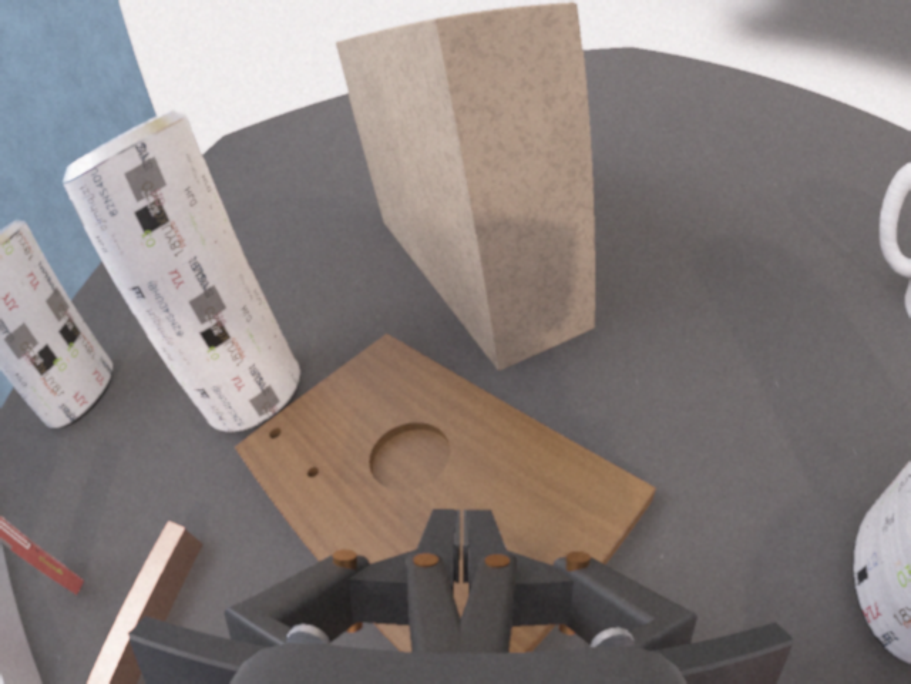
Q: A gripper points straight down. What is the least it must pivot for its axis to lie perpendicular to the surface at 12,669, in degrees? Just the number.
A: 90
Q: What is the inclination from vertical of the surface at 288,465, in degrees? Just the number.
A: 90
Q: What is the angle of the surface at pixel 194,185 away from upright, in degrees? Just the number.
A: 0
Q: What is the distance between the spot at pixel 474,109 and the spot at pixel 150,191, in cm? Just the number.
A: 11
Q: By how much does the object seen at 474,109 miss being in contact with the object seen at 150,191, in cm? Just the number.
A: 8
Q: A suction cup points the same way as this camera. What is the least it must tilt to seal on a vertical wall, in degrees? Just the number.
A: 40
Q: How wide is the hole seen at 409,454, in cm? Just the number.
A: 3
